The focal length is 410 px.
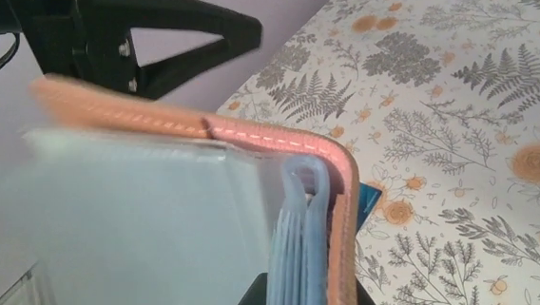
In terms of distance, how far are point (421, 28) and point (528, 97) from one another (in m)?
0.20

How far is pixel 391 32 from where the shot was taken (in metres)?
0.60

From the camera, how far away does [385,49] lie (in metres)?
0.58

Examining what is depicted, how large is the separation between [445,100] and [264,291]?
0.46m

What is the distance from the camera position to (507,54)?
46.9cm

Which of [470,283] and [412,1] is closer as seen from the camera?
[470,283]

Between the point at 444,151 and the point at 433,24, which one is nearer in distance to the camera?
the point at 444,151

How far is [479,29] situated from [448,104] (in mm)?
130

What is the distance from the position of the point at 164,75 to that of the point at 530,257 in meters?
0.33

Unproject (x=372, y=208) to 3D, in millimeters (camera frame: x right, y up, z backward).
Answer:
(113, -62, -442)

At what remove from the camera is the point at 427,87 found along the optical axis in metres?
0.50

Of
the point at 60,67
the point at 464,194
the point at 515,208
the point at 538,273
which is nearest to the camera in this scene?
the point at 60,67

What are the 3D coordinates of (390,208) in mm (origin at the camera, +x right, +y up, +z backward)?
(130, -60, -431)

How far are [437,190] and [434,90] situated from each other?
5.70 inches

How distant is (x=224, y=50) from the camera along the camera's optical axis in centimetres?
19.8

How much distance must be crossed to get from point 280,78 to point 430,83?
0.832 ft

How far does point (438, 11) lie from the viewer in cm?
57.4

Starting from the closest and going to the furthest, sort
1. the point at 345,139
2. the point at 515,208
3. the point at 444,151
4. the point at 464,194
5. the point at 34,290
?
the point at 515,208 → the point at 464,194 → the point at 444,151 → the point at 345,139 → the point at 34,290

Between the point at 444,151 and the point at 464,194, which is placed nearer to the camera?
the point at 464,194

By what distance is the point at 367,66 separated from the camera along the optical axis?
58.2 cm

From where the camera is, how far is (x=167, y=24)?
0.571 ft

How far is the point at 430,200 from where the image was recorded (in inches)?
16.22

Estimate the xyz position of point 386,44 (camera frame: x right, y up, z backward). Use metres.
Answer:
(0.173, 0.161, -0.591)
